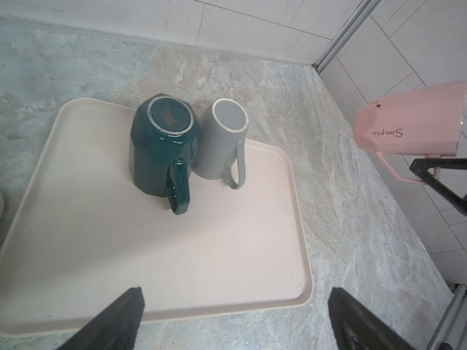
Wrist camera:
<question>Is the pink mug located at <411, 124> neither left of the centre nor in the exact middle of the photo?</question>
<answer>Yes.</answer>
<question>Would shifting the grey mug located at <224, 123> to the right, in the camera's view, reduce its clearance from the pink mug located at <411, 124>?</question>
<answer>Yes.</answer>
